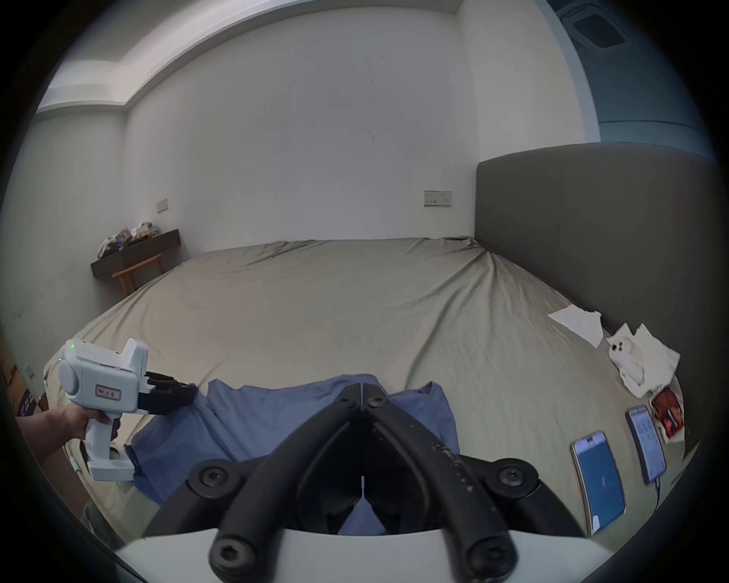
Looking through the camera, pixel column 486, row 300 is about 53.2 centimetres away.
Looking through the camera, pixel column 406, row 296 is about 58.3 centimetres away.
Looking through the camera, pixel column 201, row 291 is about 67.7 centimetres away.
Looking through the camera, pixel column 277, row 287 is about 67.9 centimetres away.
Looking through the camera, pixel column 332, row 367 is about 35.3 centimetres away.
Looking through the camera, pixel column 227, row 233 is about 133.3 centimetres away.
